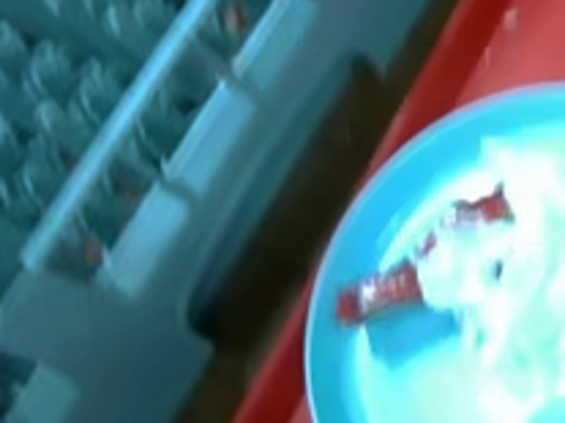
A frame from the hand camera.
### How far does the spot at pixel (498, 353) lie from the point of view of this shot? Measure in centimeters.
30 centimeters.

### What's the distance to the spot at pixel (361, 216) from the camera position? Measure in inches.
15 inches.

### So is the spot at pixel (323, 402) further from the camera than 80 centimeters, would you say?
No.

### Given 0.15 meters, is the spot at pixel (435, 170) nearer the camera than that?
No.

